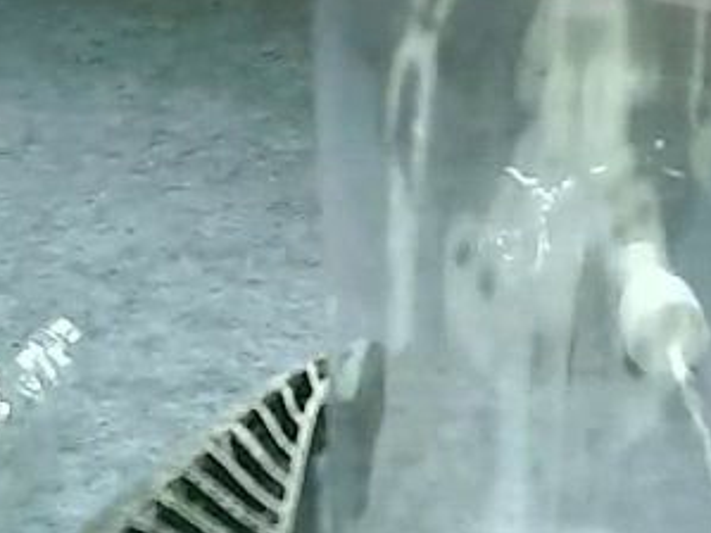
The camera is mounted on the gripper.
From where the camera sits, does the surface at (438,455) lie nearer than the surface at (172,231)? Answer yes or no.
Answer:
Yes
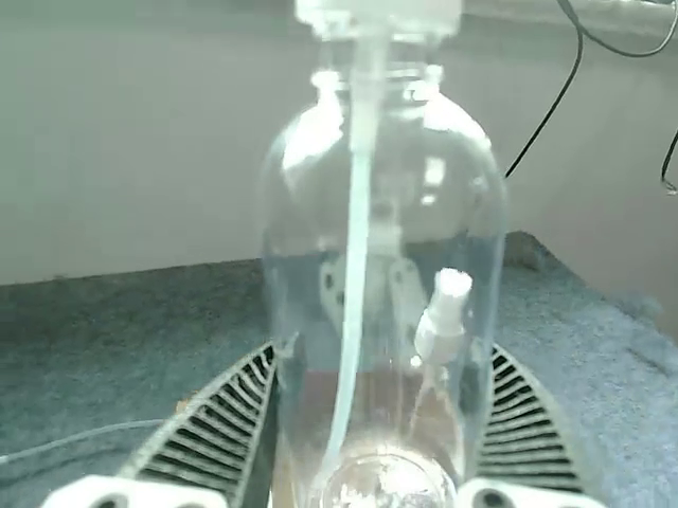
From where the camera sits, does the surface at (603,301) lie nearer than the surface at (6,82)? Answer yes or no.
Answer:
No
